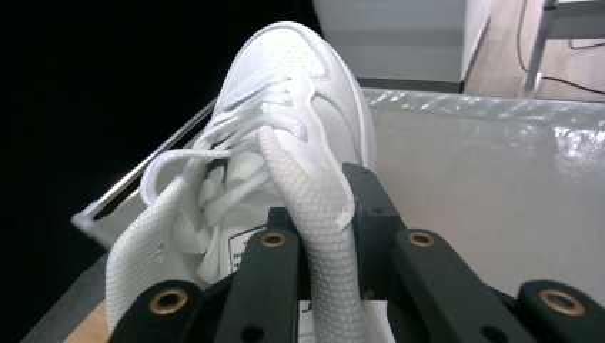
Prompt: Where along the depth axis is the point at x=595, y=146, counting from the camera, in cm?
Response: 21

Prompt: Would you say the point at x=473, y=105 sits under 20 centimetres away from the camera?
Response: No.

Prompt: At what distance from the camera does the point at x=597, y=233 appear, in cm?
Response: 17

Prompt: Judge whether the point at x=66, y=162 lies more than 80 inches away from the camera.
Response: No.

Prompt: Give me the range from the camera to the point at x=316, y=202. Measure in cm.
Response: 8

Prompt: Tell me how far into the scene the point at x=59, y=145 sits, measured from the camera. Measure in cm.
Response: 93

